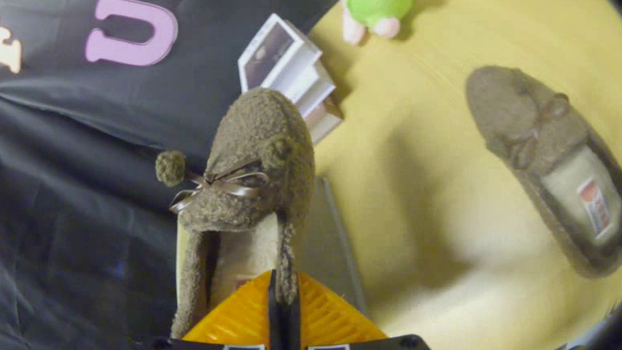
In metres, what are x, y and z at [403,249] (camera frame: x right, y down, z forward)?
(0.104, 0.095, 0.274)

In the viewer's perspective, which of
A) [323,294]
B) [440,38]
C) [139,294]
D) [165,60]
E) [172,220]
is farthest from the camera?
[172,220]

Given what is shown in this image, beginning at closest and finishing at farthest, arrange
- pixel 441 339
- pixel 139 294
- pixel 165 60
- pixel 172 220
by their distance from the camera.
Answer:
pixel 441 339 < pixel 139 294 < pixel 165 60 < pixel 172 220

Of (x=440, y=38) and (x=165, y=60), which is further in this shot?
(x=165, y=60)

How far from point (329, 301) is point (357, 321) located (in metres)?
0.02

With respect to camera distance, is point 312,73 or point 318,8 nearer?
point 312,73

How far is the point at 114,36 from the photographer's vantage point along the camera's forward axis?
22.00 inches

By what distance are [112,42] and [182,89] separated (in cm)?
34.1

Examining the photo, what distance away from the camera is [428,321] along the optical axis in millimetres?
215

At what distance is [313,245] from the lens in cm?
28.3

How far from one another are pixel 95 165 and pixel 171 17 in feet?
2.13

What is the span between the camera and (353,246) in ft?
1.06

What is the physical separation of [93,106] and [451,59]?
1.14m

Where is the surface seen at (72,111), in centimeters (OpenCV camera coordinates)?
(-95.9, -30.3, 71.2)

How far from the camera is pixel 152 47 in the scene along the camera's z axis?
2.118 feet

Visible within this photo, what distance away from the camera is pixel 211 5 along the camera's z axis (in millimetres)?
576

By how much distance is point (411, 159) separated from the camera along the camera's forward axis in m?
0.30

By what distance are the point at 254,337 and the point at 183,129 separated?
103.2 centimetres

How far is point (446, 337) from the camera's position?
0.626 ft

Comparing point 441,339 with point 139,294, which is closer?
point 441,339

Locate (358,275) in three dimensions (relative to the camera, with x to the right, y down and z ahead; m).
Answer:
(0.060, 0.141, 0.300)

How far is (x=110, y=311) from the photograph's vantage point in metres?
0.51

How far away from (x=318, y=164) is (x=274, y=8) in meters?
0.59
